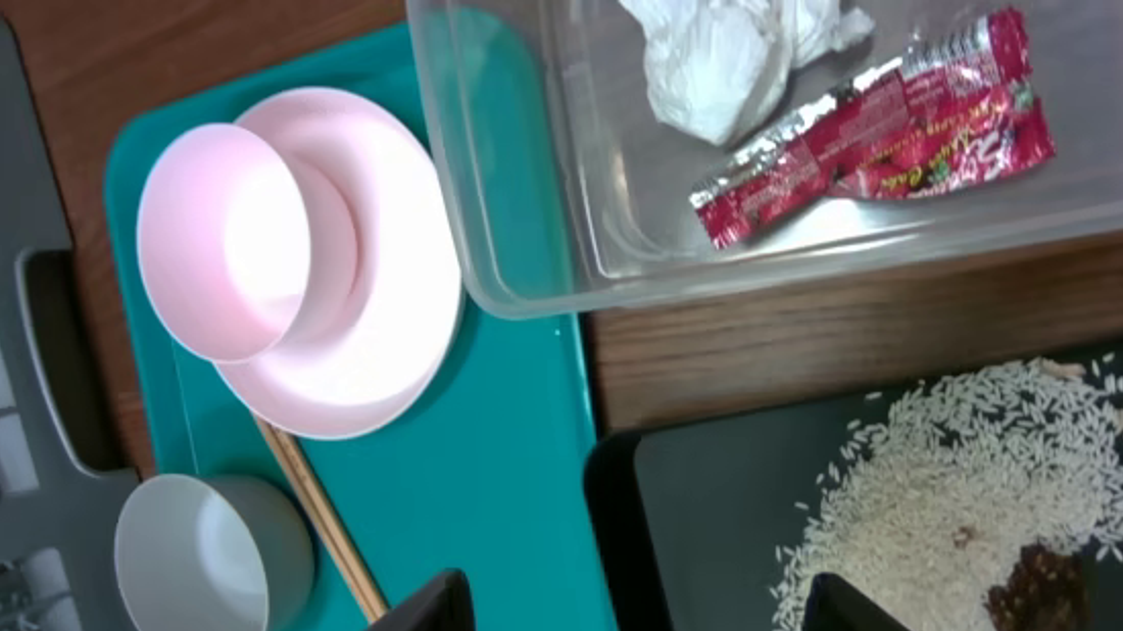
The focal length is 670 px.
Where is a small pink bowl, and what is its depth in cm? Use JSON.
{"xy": [248, 256], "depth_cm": 38.5}
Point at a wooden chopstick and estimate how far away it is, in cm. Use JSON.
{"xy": [284, 448], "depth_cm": 39.5}
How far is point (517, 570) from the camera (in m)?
0.358
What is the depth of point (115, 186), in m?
0.405
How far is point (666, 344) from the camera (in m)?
0.321
